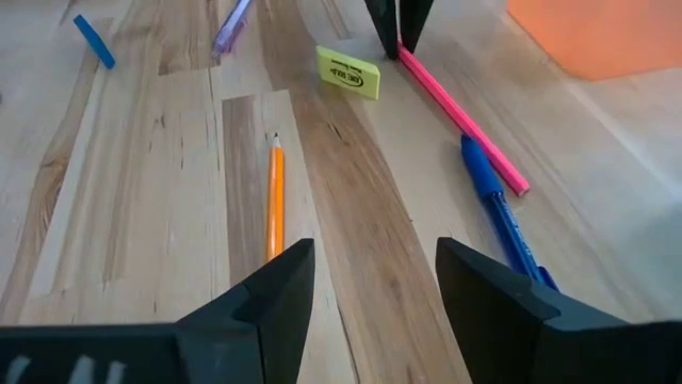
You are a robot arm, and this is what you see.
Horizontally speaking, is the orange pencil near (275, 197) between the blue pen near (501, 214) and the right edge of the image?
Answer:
no
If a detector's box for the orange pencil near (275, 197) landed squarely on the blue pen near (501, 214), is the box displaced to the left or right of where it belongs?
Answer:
right
